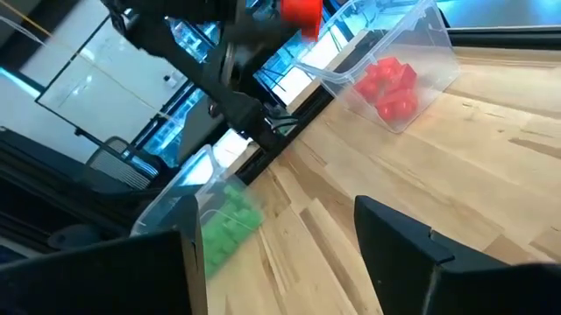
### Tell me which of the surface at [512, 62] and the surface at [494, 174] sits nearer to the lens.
In the depth comparison of the surface at [512, 62] and the surface at [494, 174], the closer one is the surface at [494, 174].

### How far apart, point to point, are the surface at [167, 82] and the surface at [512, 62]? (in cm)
In the real scene, the surface at [167, 82] and the surface at [512, 62] are separated by 310.0 centimeters, point to point.

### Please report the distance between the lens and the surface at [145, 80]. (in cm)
Looking through the camera, the surface at [145, 80] is about 291.3 centimeters away.

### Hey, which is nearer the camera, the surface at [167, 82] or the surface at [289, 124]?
When the surface at [167, 82] and the surface at [289, 124] are compared by distance to the camera, the closer is the surface at [289, 124].

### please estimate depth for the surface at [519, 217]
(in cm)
From the lens, the surface at [519, 217] is about 27.6 centimeters away.

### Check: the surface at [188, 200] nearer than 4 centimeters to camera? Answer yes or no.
no

